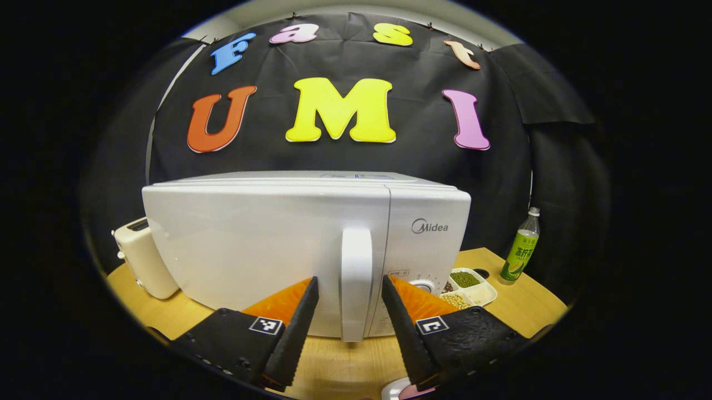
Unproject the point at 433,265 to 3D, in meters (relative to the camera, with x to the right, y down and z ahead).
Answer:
(0.065, 0.059, 0.129)

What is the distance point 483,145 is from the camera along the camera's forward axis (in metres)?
0.49

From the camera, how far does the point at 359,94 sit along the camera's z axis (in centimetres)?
46.8

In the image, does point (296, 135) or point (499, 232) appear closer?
point (296, 135)

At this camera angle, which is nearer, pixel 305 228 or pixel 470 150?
pixel 305 228

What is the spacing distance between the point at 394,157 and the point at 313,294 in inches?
18.61

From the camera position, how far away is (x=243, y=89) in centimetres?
41.8

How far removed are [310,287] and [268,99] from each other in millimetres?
621

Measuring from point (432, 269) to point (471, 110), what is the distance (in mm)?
668

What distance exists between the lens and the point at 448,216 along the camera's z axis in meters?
0.12

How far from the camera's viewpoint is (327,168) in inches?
19.57

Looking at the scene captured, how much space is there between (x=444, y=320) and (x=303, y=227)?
0.361 ft

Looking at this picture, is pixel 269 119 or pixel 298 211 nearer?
pixel 298 211

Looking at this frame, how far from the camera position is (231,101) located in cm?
42.0

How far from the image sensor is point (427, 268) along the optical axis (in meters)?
0.13

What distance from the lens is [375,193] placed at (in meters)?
0.12

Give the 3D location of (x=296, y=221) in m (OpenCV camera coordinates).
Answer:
(-0.041, 0.015, 0.119)
